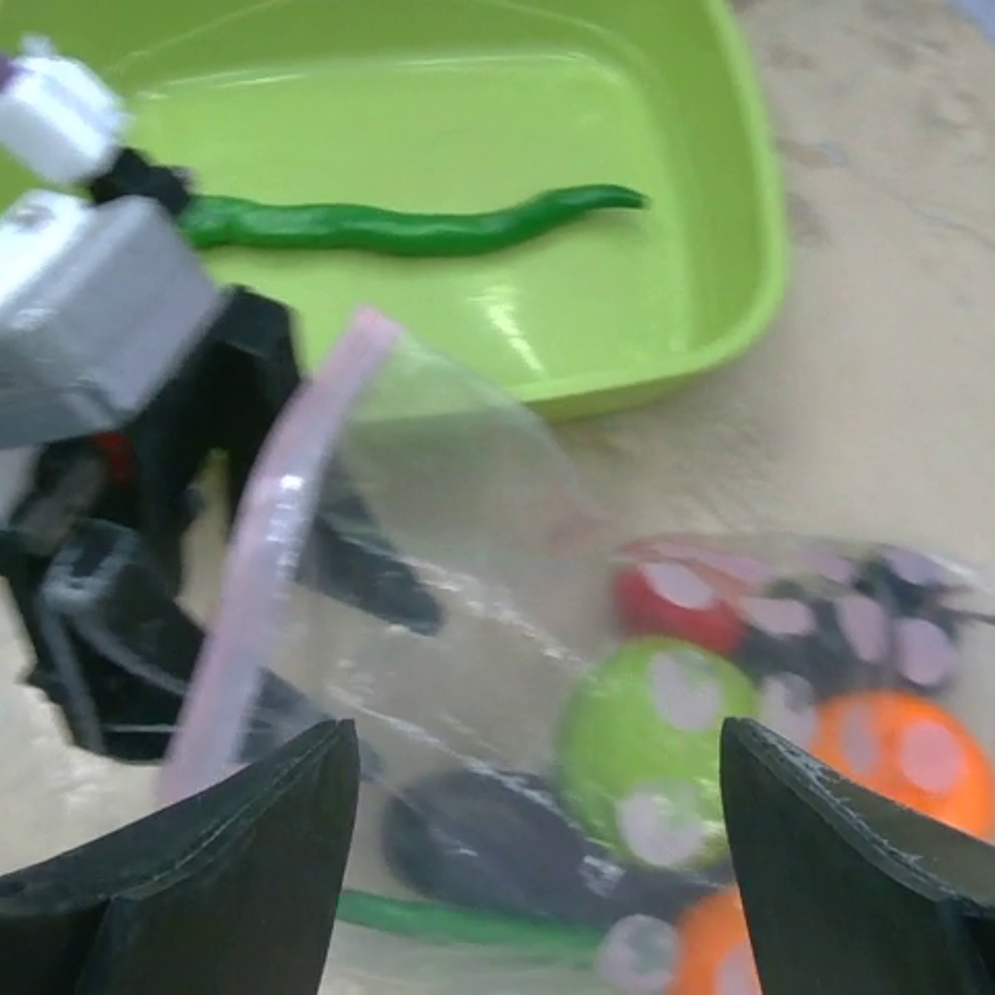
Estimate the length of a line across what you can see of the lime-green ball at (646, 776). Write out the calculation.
Real size ≈ 7.1 cm
Edges: (628, 856), (677, 642)
Size in the image = √((677 - 628)² + (856 - 642)²) = 220 px
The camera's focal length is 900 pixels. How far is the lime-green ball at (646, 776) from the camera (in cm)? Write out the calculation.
Depth = focal length × real size / size in the image = 900 × 7.1 / 220 = 29.0 cm
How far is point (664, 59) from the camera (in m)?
0.476
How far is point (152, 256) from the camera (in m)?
0.175
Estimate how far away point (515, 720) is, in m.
0.315
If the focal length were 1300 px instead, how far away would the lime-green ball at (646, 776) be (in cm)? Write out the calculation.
Depth = focal length × real size / size in the image = 1300 × 7.1 / 220 = 42.0 cm
